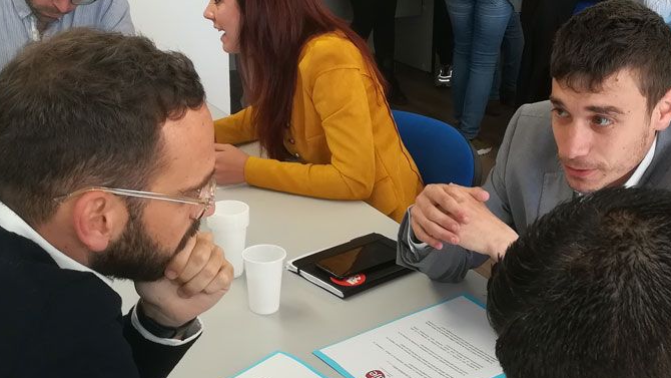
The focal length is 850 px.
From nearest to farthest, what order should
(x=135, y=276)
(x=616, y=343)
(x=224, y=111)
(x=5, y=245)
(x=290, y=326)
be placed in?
(x=616, y=343)
(x=5, y=245)
(x=135, y=276)
(x=290, y=326)
(x=224, y=111)

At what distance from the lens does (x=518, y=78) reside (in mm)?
5247

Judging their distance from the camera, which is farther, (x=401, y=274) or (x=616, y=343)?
(x=401, y=274)

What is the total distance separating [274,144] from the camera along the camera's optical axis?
235 cm

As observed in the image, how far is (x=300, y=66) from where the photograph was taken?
220cm

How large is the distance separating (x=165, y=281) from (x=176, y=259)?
0.06m

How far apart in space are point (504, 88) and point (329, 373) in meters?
4.31

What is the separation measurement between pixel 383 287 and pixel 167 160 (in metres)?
0.64

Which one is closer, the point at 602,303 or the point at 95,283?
the point at 602,303

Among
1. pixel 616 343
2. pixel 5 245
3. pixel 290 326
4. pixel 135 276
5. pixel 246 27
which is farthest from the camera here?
pixel 246 27

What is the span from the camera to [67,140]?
109 cm

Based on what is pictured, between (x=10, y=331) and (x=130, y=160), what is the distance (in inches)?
10.3

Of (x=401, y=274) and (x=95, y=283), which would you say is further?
(x=401, y=274)

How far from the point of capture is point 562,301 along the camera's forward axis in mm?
758

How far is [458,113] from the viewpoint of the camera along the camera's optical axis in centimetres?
511

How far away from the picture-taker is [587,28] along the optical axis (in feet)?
5.22

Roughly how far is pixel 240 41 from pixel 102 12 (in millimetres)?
859

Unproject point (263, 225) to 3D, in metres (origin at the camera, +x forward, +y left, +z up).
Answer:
(1.95, 0.16, -0.08)

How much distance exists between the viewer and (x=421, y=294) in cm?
162

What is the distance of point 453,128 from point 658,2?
2.14m

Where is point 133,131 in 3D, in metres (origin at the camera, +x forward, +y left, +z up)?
(1.12, 0.26, 0.07)

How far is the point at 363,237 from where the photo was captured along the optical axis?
1.83m

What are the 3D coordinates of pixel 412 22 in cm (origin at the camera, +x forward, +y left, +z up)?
(638, -58, 125)
